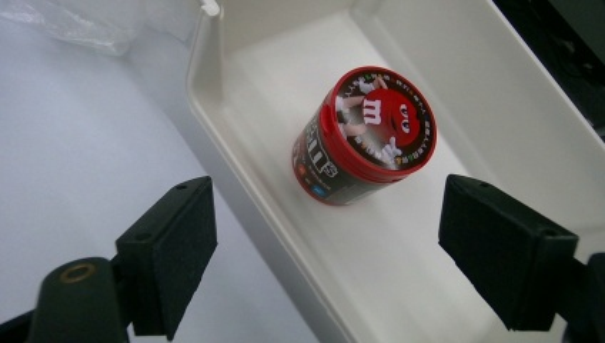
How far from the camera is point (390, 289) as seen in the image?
0.721 feet

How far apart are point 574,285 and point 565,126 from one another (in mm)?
219

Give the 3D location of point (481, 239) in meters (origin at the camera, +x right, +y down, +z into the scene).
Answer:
(0.046, 0.018, 0.080)

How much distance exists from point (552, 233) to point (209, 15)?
0.502 ft

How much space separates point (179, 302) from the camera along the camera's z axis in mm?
72

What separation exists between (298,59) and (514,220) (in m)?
0.217

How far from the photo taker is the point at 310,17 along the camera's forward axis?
0.844 feet

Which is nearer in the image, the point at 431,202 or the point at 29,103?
the point at 29,103

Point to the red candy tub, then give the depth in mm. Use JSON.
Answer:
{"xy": [363, 135], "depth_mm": 155}

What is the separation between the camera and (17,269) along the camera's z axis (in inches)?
6.25

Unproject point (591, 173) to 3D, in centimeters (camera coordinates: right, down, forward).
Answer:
(21.1, 0.2, 22.4)

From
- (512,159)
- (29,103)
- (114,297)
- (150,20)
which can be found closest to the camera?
(114,297)

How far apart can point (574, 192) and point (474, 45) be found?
137mm

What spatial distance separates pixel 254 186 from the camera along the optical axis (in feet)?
0.609

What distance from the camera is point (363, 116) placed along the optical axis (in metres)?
0.158

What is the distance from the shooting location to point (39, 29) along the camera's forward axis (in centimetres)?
19.9

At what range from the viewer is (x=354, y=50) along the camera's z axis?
0.277 metres

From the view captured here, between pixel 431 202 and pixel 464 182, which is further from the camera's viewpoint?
pixel 431 202
